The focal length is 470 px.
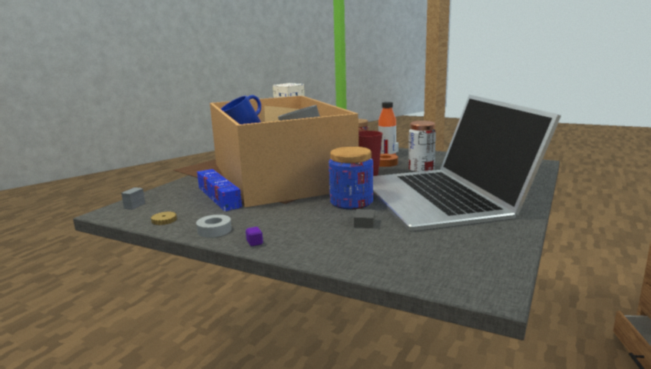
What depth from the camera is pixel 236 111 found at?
114.0cm

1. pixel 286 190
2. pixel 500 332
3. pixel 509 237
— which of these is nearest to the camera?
pixel 500 332

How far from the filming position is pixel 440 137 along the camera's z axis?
9.292ft

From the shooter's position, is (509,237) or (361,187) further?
(361,187)

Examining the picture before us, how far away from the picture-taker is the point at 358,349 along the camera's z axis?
1.503 meters

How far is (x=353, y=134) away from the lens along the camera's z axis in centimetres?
101.3

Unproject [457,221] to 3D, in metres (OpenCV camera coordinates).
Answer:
(0.235, 0.065, 0.838)

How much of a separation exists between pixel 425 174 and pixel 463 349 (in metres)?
0.690

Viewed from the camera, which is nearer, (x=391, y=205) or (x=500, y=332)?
(x=500, y=332)

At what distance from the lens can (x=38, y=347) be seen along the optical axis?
157.1 centimetres

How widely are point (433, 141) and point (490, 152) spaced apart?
7.47 inches

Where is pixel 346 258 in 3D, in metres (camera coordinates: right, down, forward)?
(0.033, 0.116, 0.735)

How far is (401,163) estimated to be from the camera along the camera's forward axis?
1.259 metres

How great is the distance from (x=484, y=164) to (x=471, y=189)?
0.191 ft

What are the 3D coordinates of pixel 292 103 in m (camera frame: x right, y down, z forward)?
(-0.093, -0.230, 1.333)

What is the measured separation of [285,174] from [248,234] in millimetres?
226

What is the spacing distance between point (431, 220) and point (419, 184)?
8.04 inches

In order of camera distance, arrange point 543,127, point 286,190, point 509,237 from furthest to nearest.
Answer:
point 286,190 → point 543,127 → point 509,237

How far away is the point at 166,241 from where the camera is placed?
83.1 centimetres

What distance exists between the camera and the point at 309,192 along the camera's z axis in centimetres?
101.3

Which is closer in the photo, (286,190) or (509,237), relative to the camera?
(509,237)

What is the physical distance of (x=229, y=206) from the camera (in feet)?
3.137

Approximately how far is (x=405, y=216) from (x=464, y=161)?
0.277 m
